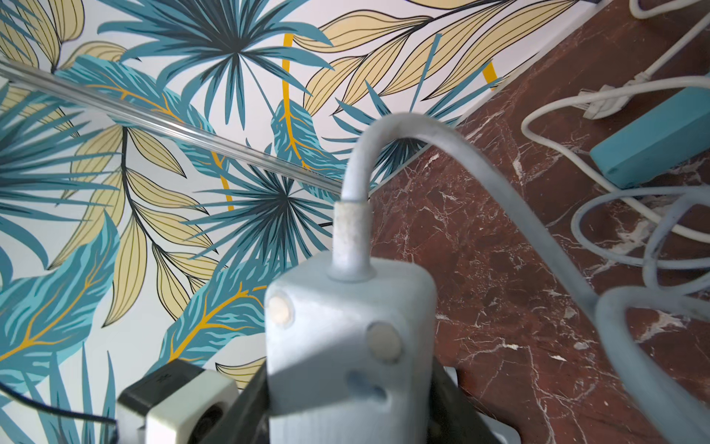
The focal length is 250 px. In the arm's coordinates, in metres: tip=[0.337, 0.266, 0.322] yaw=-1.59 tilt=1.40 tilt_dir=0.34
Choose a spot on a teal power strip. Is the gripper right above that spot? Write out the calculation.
Teal power strip: at (639, 162)
Going straight down, the gripper lands at: (693, 412)
Error right in the image: about 0.088 m (measured in the arm's xy plane; from this camera angle, the point appears left of the landing spot)
Error up in the image: about 0.173 m
Image right, in the arm's axes = (cos(yaw), sin(yaw)) = (cos(-1.59), sin(-1.59)) = (-0.019, -1.000)
Image up, in the arm's axes = (-sin(yaw), cos(yaw)) = (1.000, -0.019)
Move = error right * image right + error up * image up = 0.088 * (-0.019, -1.000) + 0.173 * (1.000, -0.019) = (0.171, -0.091) m
Target = tip + move = (0.337, 0.266) + (0.171, -0.091) = (0.508, 0.175) m
Distance to move = sqrt(0.171^2 + (-0.091)^2) = 0.194 m
Lined up (within 0.02 m)? 0.194 >= 0.02, so no
